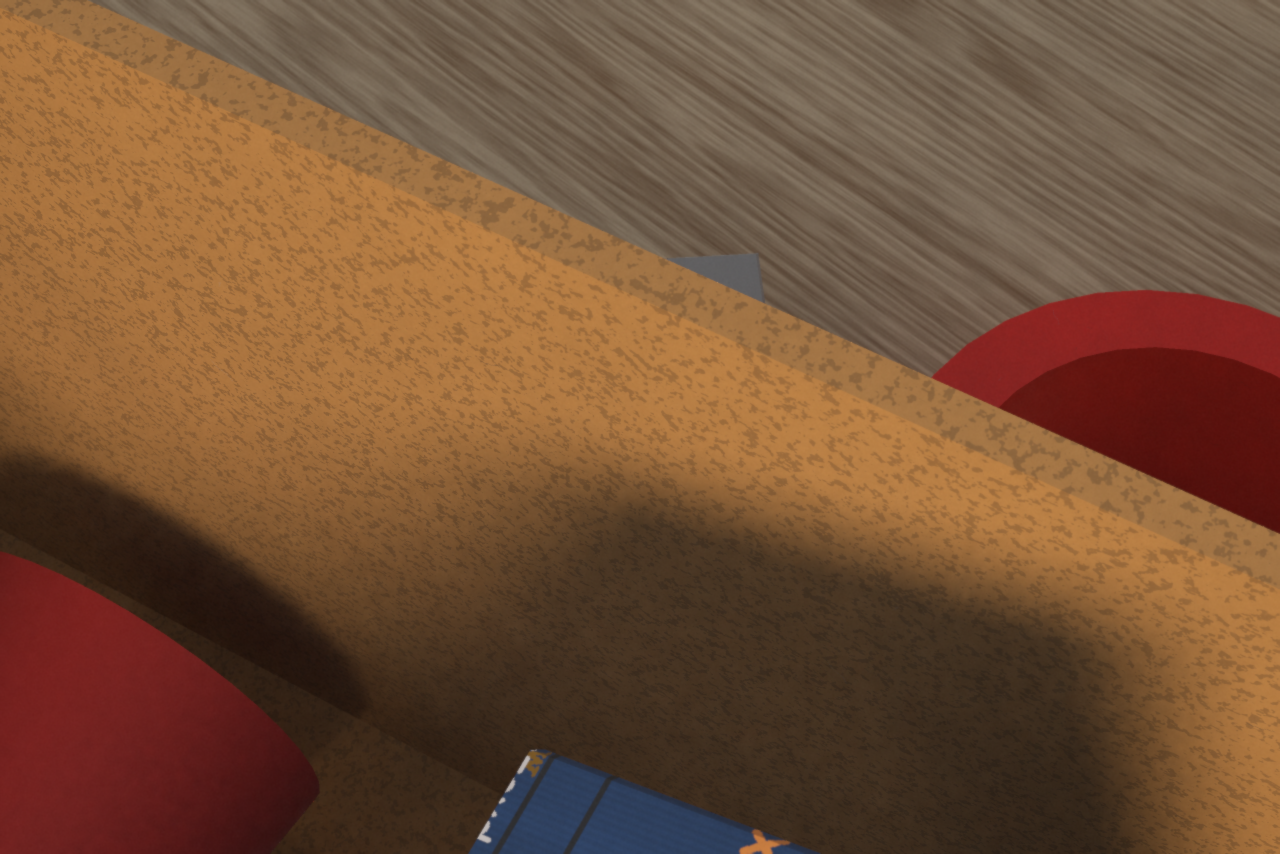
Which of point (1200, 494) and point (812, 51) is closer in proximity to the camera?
point (1200, 494)

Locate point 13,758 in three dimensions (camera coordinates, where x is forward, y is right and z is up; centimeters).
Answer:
(26.2, -8.6, -4.5)

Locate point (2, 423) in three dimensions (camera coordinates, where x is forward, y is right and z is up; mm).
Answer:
(301, -101, 1)

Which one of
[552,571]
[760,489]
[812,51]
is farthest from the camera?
[812,51]

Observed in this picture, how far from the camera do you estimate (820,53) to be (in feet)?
1.368

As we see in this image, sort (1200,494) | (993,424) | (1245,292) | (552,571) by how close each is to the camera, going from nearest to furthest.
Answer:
1. (993,424)
2. (552,571)
3. (1200,494)
4. (1245,292)

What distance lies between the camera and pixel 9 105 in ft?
0.693

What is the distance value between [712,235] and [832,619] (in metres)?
0.190

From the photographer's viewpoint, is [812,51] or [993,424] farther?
[812,51]

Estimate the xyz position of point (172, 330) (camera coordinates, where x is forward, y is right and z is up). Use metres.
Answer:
(0.238, -0.058, 0.012)

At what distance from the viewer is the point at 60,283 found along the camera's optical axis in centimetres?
24.4

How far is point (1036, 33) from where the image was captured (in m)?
0.421

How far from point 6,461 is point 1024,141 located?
0.217m

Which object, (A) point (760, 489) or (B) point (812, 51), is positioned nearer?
(A) point (760, 489)

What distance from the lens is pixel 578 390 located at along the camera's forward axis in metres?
0.198

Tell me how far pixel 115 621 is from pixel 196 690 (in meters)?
0.015

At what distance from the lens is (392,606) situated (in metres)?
0.279

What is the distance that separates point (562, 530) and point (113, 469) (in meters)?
0.096

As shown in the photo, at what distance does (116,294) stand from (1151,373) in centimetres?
17.9

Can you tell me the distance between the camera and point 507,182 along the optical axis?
39.7 cm

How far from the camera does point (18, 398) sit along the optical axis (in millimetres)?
288

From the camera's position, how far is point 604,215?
1.291 ft

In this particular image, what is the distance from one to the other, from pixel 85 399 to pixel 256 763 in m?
0.058
